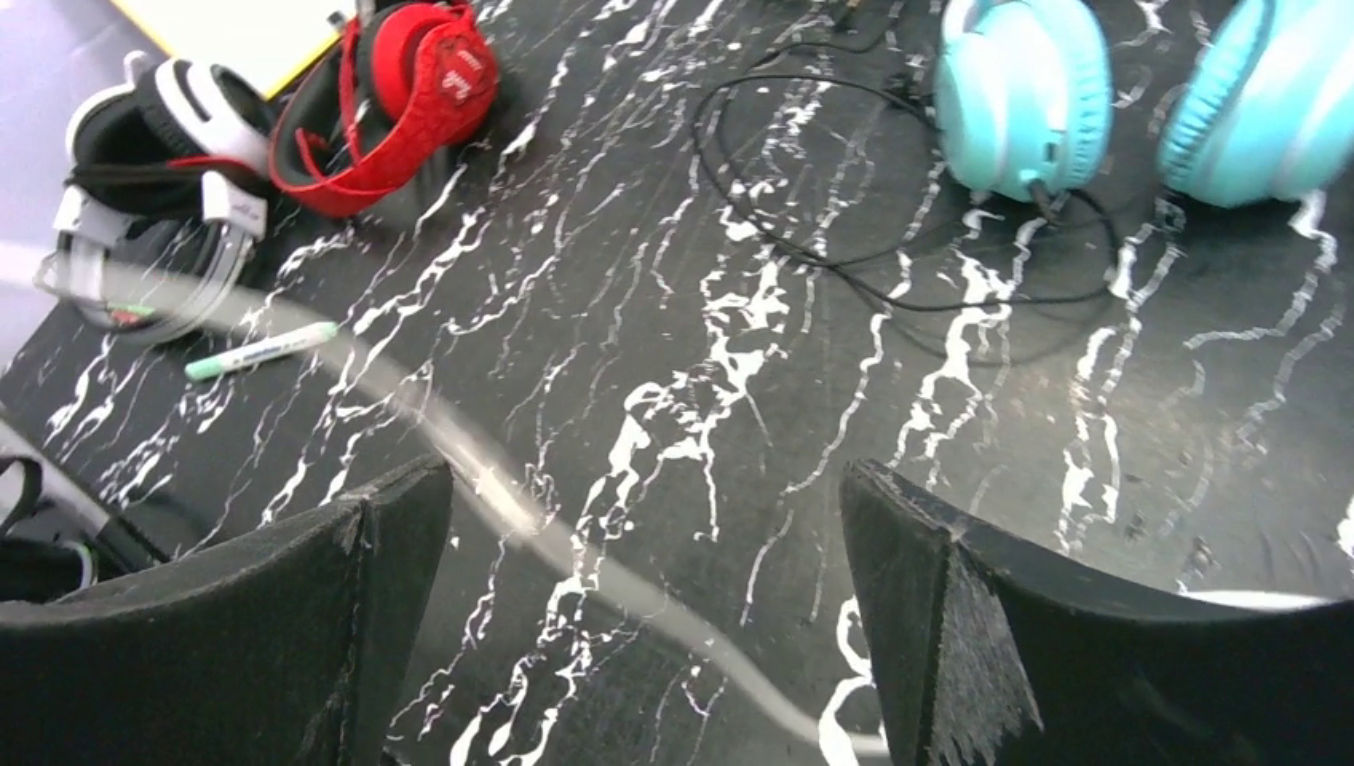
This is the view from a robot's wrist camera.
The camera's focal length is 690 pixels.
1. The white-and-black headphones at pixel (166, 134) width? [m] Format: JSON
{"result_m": 0.150}
